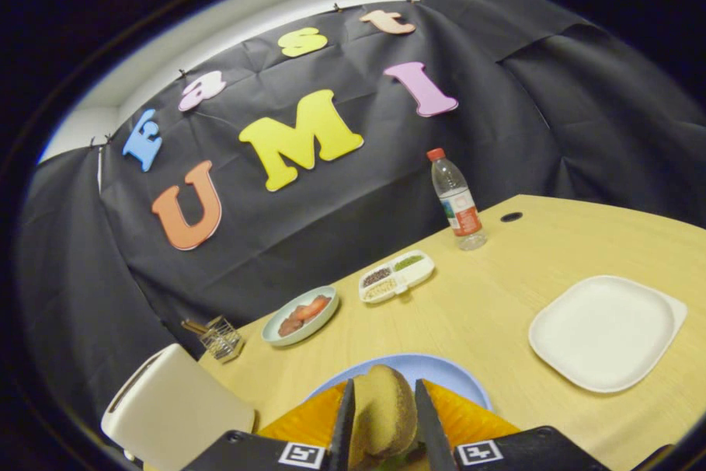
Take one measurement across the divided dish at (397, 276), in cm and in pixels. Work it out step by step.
Real span: about 16.6 cm
Edges: (358, 294), (432, 260)
Apparent span = sqrt((432 - 358)^2 + (294 - 260)^2) = 81 px
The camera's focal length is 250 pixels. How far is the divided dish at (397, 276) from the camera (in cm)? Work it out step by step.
Distance from the camera = focal length * real span / apparent span = 250 * 16.6 / 81 = 51.2 cm
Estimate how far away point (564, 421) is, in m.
0.124
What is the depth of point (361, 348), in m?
0.343
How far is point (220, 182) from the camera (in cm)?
65.1
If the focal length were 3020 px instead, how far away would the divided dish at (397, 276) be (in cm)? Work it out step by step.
Distance from the camera = focal length * real span / apparent span = 3020 * 16.6 / 81 = 618.9 cm
